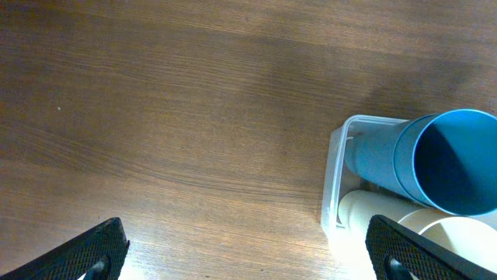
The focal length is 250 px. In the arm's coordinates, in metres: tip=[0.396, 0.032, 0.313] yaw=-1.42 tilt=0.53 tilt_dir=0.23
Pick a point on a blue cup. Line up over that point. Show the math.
Blue cup: at (427, 156)
Going straight down, the gripper lands at: (256, 175)
Gap right in the picture ≈ 0.204 m
Gap up in the picture ≈ 0.033 m
Picture right, in the arm's axes = (cos(yaw), sin(yaw)) = (cos(-1.42), sin(-1.42)) = (0.150, -0.989)
Picture up, in the arm's axes = (-sin(yaw), cos(yaw)) = (0.989, 0.150)
Move = gap right × picture right + gap up × picture up = 0.204 × (0.150, -0.989) + 0.033 × (0.989, 0.150) = (0.063, -0.197) m
Goal = tip + move = (0.396, 0.032) + (0.063, -0.197) = (0.459, -0.165) m
Distance to move = √(0.063² + (-0.197)²) = 0.207 m
Lined up before the move (within 0.02 m)? 0.207 ≥ 0.02, so no
